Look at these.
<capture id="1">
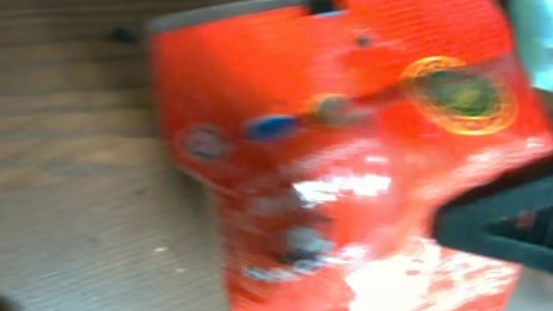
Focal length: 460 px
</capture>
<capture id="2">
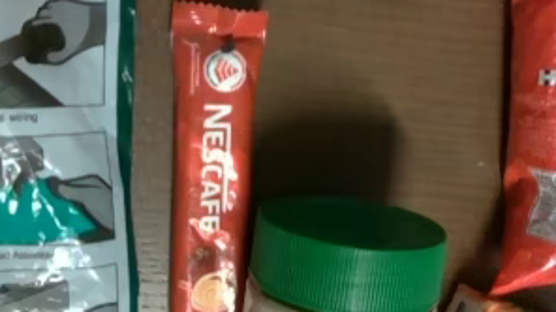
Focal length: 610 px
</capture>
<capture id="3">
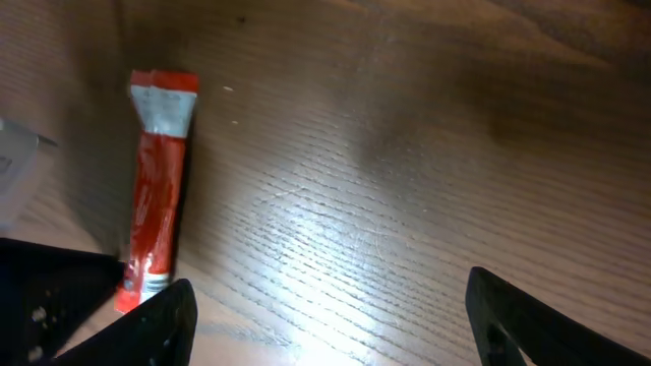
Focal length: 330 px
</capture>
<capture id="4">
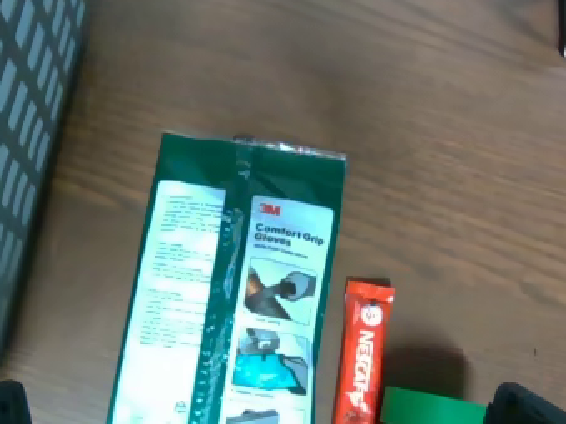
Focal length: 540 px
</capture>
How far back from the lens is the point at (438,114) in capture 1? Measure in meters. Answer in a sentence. The point at (438,114) in capture 1 appears at a camera distance of 0.122 m.
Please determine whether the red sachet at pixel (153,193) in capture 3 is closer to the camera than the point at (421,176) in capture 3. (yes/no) No
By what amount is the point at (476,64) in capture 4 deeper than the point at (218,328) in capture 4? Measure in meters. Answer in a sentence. Relative to the camera, the point at (476,64) in capture 4 is deeper than the point at (218,328) in capture 4 by 0.095 m.
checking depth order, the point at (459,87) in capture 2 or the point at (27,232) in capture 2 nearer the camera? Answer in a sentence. Out of the point at (459,87) in capture 2 and the point at (27,232) in capture 2, closest to the camera is the point at (27,232) in capture 2.
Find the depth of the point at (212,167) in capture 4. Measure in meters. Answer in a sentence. The range from the camera to the point at (212,167) in capture 4 is 0.397 m.
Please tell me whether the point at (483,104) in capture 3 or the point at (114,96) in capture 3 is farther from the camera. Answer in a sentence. Between the point at (483,104) in capture 3 and the point at (114,96) in capture 3, the one lying at greater depth is the point at (114,96) in capture 3.
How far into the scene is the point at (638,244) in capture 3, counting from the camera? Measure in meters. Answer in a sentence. The point at (638,244) in capture 3 has a depth from the camera of 0.133 m.
